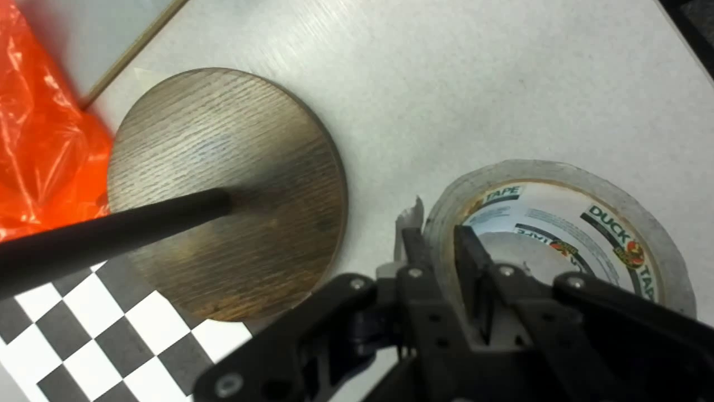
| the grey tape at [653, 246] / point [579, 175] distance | 3.9 cm. |
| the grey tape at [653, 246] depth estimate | 16.2 cm. |
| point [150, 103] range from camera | 27.1 cm. |
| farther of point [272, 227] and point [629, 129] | Point [272, 227]. |
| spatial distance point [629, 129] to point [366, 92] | 14.7 cm. |
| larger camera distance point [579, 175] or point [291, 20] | Point [291, 20]. |
